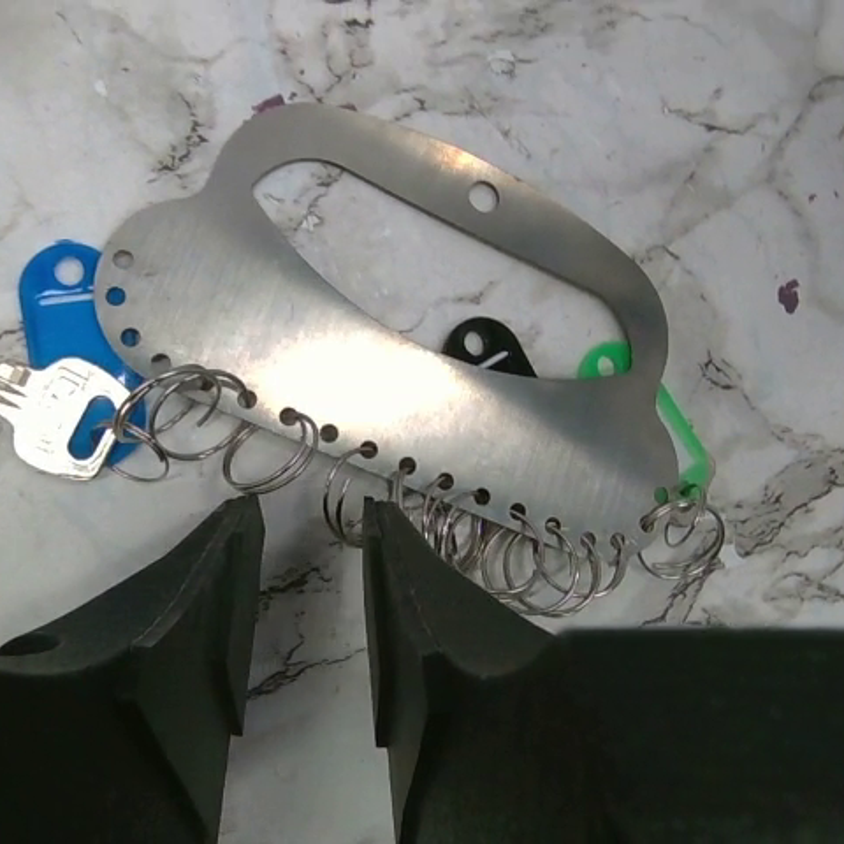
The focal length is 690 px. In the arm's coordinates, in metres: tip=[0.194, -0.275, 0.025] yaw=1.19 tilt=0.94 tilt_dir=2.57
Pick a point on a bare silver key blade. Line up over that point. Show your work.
Bare silver key blade: at (44, 403)
Going straight down, the gripper lands at: (299, 513)
Gap right in the image ≈ -0.056 m
Gap up in the image ≈ 0.025 m
Image right, in the arm's axes = (cos(yaw), sin(yaw)) = (cos(1.19), sin(1.19)) = (0.372, 0.928)
Image up, in the arm's axes = (-sin(yaw), cos(yaw)) = (-0.928, 0.372)
Move = gap right · image right + gap up · image up = -0.056 · (0.372, 0.928) + 0.025 · (-0.928, 0.372) = (-0.044, -0.043) m
Goal = tip + move = (0.194, -0.275) + (-0.044, -0.043) = (0.150, -0.318) m
Length of the move = √((-0.044)² + (-0.043)²) = 0.062 m
Lined up to begin with (within 0.02 m)? 0.062 ≥ 0.02, so no
